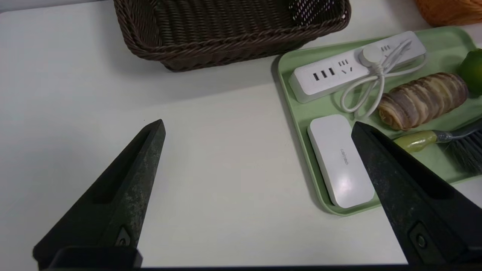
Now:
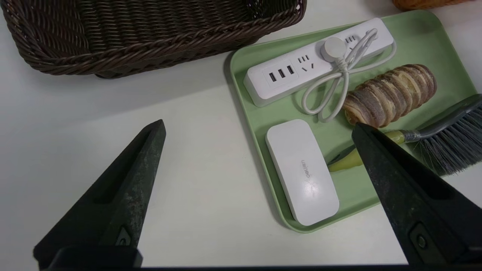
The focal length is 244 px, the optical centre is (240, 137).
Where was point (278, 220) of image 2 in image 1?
[316, 204]
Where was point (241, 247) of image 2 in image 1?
[283, 224]
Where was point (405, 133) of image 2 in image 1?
[438, 133]
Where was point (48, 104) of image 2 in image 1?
[124, 90]
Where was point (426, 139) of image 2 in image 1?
[458, 140]
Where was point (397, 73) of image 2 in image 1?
[429, 79]
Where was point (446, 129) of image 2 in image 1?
[478, 132]
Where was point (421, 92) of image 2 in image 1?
[453, 97]
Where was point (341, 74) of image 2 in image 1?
[377, 77]
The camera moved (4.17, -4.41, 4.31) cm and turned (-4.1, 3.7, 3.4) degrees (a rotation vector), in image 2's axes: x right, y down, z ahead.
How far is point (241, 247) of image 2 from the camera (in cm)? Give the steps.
Match in image 1: (283, 224)
Lens distortion: small
Without the rotation = (283, 224) rotated by (4.1, -3.7, -3.4) degrees = (271, 202)
Disparity in y = 202 − 247 = -45 px
Pixels from centre = 202 − 137 = 65 px
Depth = (focal length × move down − pixels from centre × move ahead) / disparity = (244 × (-4.41) − 65 × 4.31) / (-45) = (-1076.04 − 280.15) / (-45) = -1356.19 / (-45) = 30.1 cm
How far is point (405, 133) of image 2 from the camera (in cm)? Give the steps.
Match in image 1: (438, 133)
Lens distortion: small
Without the rotation = (438, 133) rotated by (4.1, -3.7, -3.4) degrees = (413, 105)
Disparity in y = 105 − 133 = -28 px
Pixels from centre = 105 − 137 = -32 px
Depth = (focal length × move down − pixels from centre × move ahead) / disparity = (244 × (-4.41) − (-32) × 4.31) / (-28) = (-1076.04 − (-137.92)) / (-28) = -938.12 / (-28) = 33.5 cm
